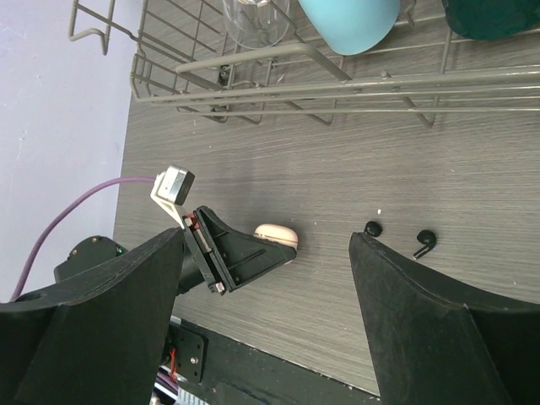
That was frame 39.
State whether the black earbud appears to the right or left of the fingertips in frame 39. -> right
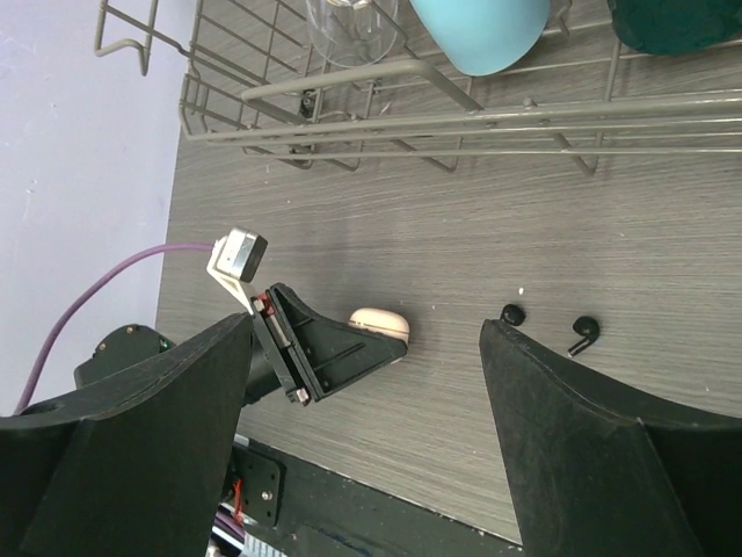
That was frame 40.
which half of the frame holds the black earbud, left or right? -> right
